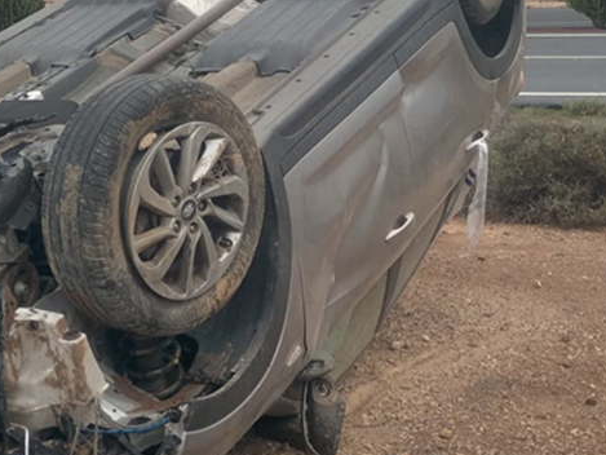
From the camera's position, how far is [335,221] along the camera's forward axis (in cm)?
570

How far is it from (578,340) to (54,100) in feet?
10.4

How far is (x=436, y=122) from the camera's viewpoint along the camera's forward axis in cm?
651

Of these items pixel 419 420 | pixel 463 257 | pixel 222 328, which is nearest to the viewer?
pixel 222 328

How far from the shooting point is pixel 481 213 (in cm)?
707

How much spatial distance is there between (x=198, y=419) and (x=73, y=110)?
1.53 metres

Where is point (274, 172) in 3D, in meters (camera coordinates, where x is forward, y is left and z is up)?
(5.37, 0.10, 0.20)

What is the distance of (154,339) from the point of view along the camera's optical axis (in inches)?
204

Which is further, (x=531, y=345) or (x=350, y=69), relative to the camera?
(x=531, y=345)

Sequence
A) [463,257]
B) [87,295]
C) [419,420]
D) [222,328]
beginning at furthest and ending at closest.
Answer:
1. [463,257]
2. [419,420]
3. [222,328]
4. [87,295]

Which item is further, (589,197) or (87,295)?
(589,197)

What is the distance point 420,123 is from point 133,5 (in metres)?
1.64

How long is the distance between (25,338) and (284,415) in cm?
169

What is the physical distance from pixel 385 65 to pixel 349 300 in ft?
3.24

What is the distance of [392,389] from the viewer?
697 centimetres

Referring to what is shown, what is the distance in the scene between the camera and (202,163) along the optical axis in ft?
15.9

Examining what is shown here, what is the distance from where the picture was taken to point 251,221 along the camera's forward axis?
16.7 feet

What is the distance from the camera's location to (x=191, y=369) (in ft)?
17.5

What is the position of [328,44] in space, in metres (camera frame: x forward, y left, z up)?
(6.12, -0.11, 0.77)

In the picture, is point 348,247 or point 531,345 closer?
point 348,247

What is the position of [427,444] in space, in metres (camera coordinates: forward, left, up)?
(6.34, -0.52, -0.91)

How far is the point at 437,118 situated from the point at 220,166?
1.79m

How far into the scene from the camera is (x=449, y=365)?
7.33 m
